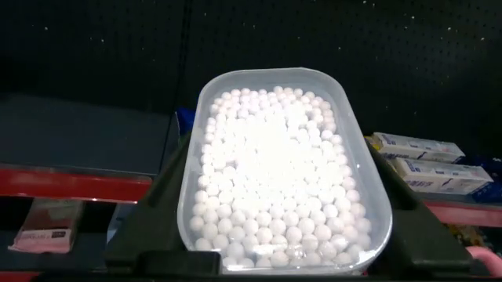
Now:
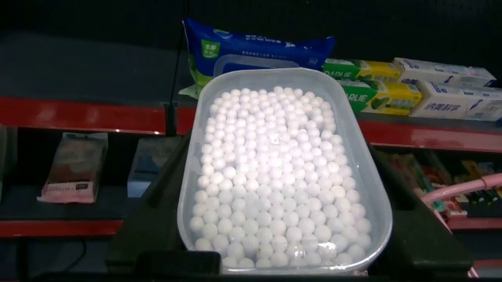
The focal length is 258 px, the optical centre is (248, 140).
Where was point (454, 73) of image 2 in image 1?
[427, 149]
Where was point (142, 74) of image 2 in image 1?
[133, 142]
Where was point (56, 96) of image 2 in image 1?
[45, 167]
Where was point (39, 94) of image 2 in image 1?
[27, 164]
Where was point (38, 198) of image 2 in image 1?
[9, 247]
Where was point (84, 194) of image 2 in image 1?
[60, 243]
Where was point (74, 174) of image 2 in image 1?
[52, 221]
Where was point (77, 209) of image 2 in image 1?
[50, 259]
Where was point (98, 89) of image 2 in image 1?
[87, 159]
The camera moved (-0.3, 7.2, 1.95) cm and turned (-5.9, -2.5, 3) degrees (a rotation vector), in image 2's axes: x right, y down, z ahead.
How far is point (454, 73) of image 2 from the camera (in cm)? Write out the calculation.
In image 1: (427, 149)
Lens distortion: small
Without the rotation = (427, 149) rotated by (5.9, 2.5, -3) degrees = (444, 112)
Disparity in y = 112 - 73 = 39 px
Pixels from centre = 112 - 140 = -28 px
Depth = (focal length * move down - pixels from centre * move ahead) / disparity = (258 * 7.2 - (-28) * 1.95) / 39 = (1857.6 - (-54.6)) / 39 = 1912.2 / 39 = 49.0 cm
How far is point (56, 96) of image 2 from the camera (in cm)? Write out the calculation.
In image 1: (45, 167)
Lens distortion: small
Without the rotation = (45, 167) rotated by (5.9, 2.5, -3) degrees = (65, 150)
Disparity in y = 150 - 96 = 54 px
Pixels from centre = 150 - 140 = 10 px
Depth = (focal length * move down - pixels from centre * move ahead) / disparity = (258 * 7.2 - 10 * 1.95) / 54 = (1857.6 - 19.5) / 54 = 1838.1 / 54 = 34.0 cm
